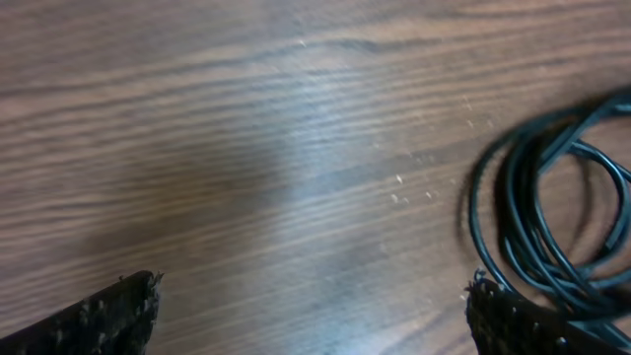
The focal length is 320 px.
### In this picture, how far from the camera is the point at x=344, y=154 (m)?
That's 0.170 m.

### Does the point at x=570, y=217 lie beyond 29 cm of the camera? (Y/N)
N

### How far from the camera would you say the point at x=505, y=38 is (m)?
That's 0.185 m.

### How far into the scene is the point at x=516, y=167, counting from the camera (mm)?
Estimated at 180 mm.

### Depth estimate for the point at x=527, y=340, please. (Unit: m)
The camera is 0.070 m from the point at x=527, y=340.

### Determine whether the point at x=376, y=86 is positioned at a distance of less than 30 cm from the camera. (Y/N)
Y

